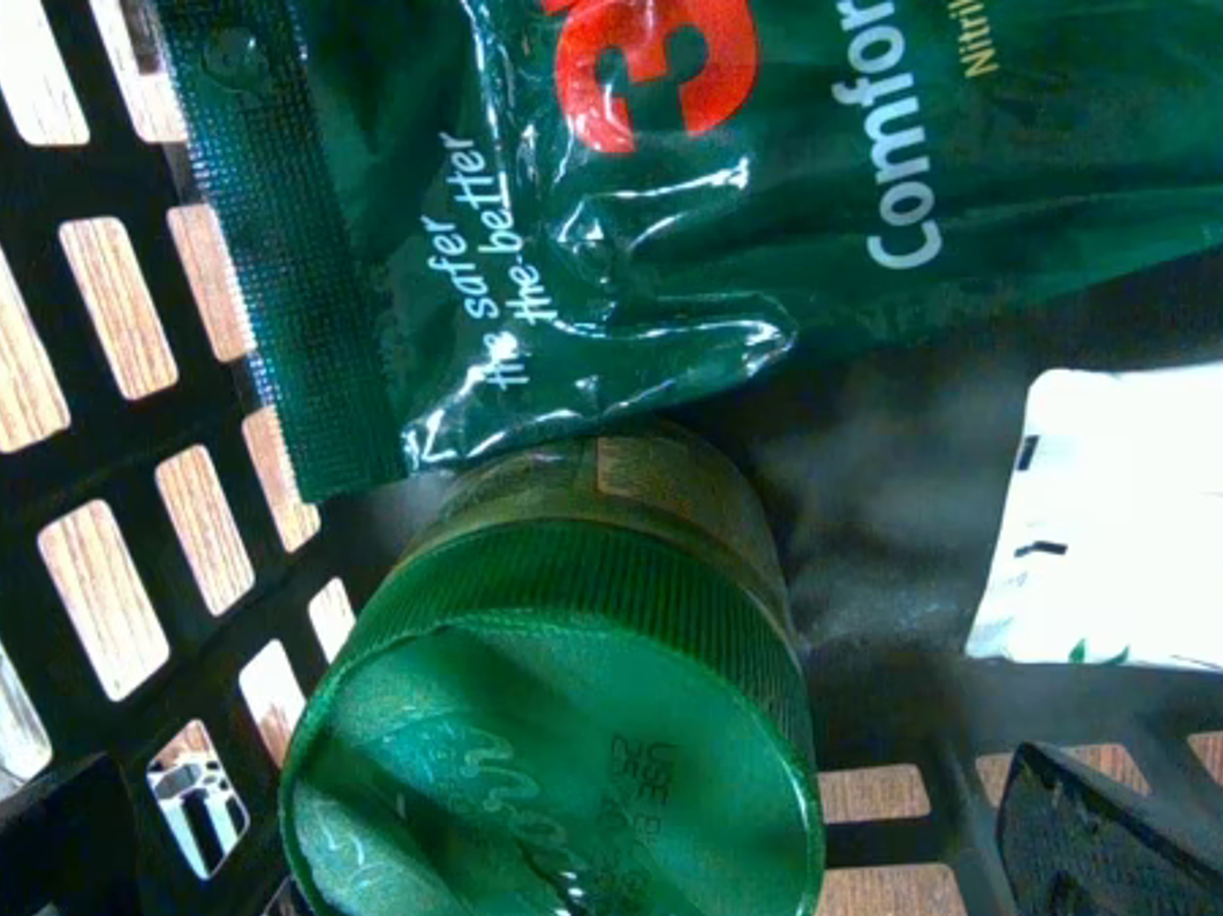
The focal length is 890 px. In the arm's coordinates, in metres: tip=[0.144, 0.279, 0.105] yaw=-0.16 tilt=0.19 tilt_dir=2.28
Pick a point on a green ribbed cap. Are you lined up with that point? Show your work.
Green ribbed cap: at (553, 814)
Going straight down, the gripper lands at: (567, 776)
Offset right in the picture ≈ -0.002 m
Offset up in the picture ≈ -0.006 m
Picture right, in the arm's axes = (cos(yaw), sin(yaw)) = (cos(-0.16), sin(-0.16)) = (0.987, -0.159)
Picture up, in the arm's axes = (-sin(yaw), cos(yaw)) = (0.159, 0.987)
Move = offset right · picture right + offset up · picture up = -0.002 · (0.987, -0.159) + (-0.006) · (0.159, 0.987) = (-0.003, -0.006) m
Goal = tip + move = (0.144, 0.279) + (-0.003, -0.006) = (0.141, 0.273) m
Distance to move = √((-0.003)² + (-0.006)²) = 0.007 m
Lined up (within 0.02 m)? 0.007 < 0.02, so yes
